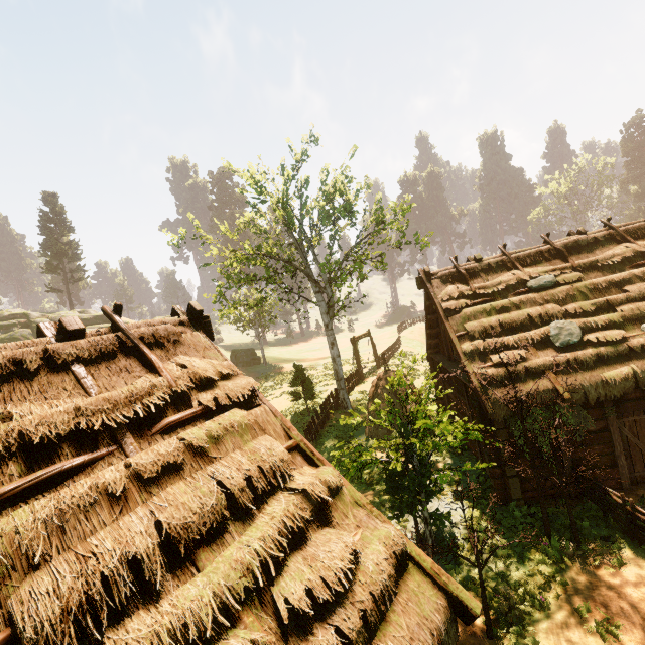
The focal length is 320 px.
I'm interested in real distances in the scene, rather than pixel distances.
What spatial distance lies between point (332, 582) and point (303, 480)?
4.10ft

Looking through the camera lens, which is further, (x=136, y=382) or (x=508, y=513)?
(x=508, y=513)

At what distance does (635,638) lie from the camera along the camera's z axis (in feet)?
19.9

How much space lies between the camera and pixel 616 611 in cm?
655

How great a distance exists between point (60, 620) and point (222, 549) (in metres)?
1.37

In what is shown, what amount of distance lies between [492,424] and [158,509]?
9.65 m

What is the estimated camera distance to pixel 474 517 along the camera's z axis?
9.86m

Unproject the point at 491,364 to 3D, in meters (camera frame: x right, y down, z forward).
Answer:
(5.43, 1.34, 10.37)

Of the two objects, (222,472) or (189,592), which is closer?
(189,592)

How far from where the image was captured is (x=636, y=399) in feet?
31.3

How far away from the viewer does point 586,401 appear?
9.67m

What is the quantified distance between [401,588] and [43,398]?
5033mm

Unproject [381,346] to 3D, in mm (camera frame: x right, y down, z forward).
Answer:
(8027, 3224, 43906)

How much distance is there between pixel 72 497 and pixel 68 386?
5.53 ft

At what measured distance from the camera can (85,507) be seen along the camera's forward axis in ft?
10.6

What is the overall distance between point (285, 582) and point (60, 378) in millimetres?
3880

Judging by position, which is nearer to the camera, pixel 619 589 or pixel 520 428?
pixel 619 589

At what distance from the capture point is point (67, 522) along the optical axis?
10.1 ft

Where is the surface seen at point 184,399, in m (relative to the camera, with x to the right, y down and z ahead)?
(-2.10, 1.18, 4.93)

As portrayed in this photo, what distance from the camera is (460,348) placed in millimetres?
11148

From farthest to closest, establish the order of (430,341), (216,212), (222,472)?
(216,212) → (430,341) → (222,472)

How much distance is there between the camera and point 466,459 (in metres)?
13.3

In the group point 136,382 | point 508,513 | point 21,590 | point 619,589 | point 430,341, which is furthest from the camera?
point 430,341
